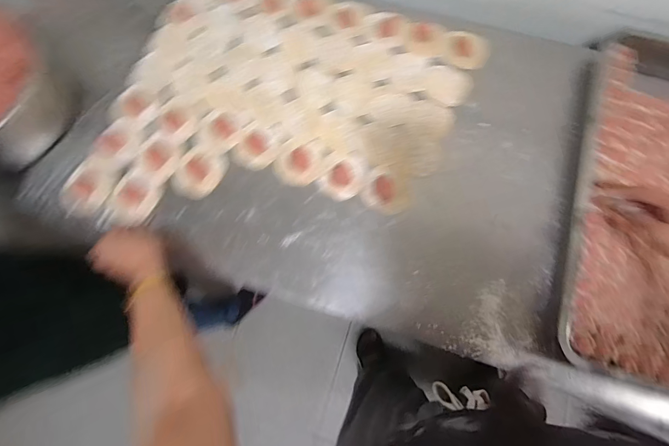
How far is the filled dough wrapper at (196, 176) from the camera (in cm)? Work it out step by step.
Edges: (209, 150), (189, 197)
Actual size ≈ 8.8 cm
Size in the image = √((209 − 189)² + (197 − 150)²) = 51 px
Focal length ≈ 350 px
Depth = focal length × actual size ÷ size in the image = 350 × 8.8 ÷ 51 = 60.4 cm
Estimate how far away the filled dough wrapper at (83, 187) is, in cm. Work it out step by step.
Edges: (98, 168), (73, 212)
Actual size ≈ 8.7 cm
Size in the image = √((98 − 73)² + (212 − 168)²) = 51 px
Depth = focal length × actual size ÷ size in the image = 350 × 8.7 ÷ 51 = 59.7 cm
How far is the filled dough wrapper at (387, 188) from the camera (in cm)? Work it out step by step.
Edges: (360, 193), (408, 193)
Actual size ≈ 8.2 cm
Size in the image = 408 − 360 = 48 px
Depth = focal length × actual size ÷ size in the image = 350 × 8.2 ÷ 48 = 59.8 cm
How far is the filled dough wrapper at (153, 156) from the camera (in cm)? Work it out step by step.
Edges: (140, 151), (175, 167)
Actual size ≈ 6.8 cm
Size in the image = √((175 − 140)² + (167 − 151)²) = 38 px
Depth = focal length × actual size ÷ size in the image = 350 × 6.8 ÷ 38 = 62.6 cm
